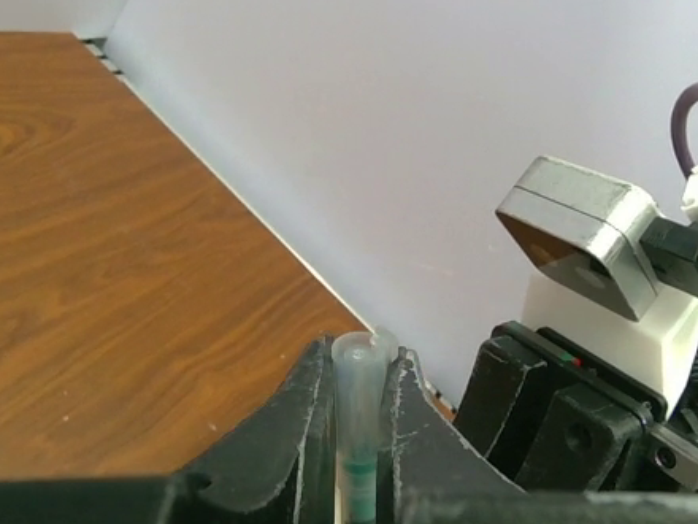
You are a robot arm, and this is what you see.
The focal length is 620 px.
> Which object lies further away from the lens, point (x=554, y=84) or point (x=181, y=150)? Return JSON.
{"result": "point (x=181, y=150)"}
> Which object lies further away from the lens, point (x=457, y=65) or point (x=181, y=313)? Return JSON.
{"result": "point (x=457, y=65)"}
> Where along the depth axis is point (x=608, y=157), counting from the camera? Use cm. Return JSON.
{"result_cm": 66.2}
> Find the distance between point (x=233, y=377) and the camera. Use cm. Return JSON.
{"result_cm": 59.3}
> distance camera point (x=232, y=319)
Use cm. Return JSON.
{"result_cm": 64.3}
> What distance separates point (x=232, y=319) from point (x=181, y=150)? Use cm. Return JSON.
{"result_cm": 26.6}
